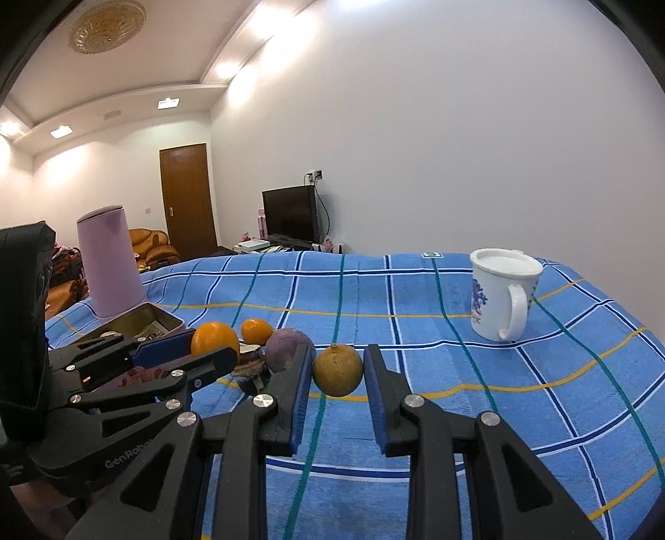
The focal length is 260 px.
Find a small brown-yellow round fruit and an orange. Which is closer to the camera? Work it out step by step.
Small brown-yellow round fruit: at (338, 366), depth ≈ 11.3 cm
Orange: at (211, 336), depth ≈ 15.7 cm
Comparison: 11.3 < 15.7
Closer to the camera: small brown-yellow round fruit
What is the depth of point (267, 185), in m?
2.460
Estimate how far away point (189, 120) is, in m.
3.272
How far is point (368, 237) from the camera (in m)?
1.673
